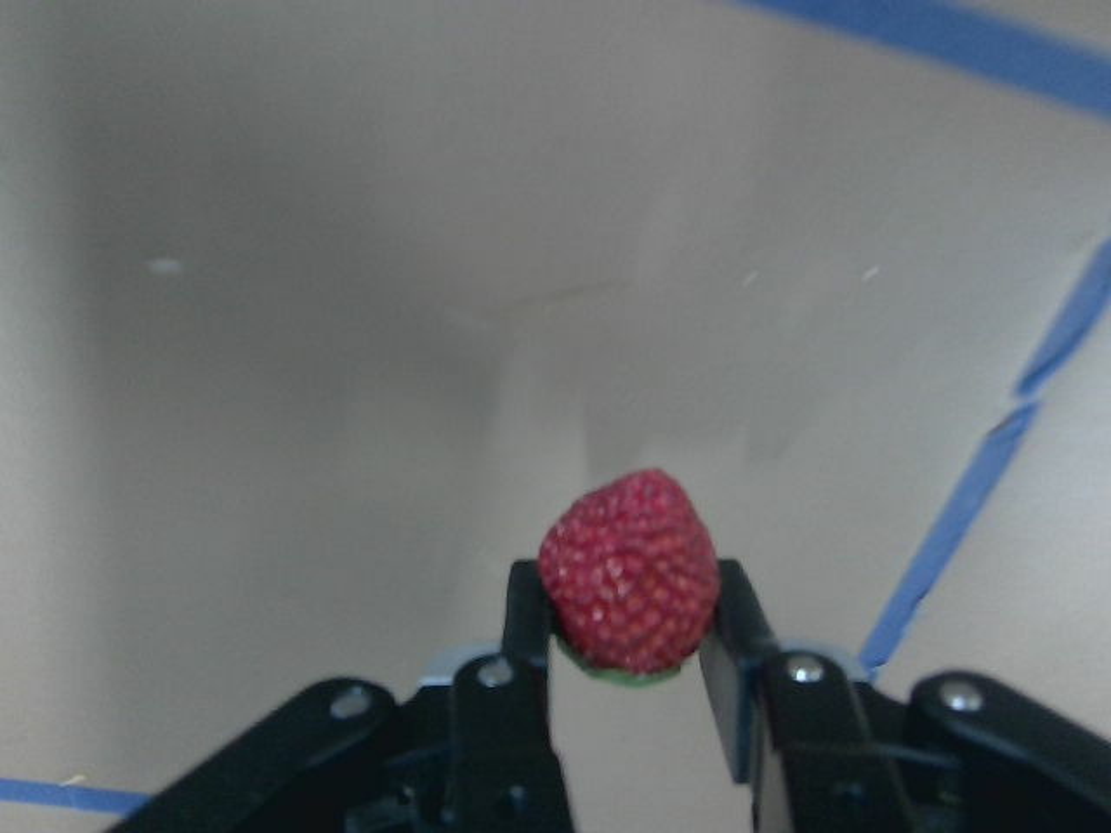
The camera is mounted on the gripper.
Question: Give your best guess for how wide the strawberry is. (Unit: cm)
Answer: 3 cm

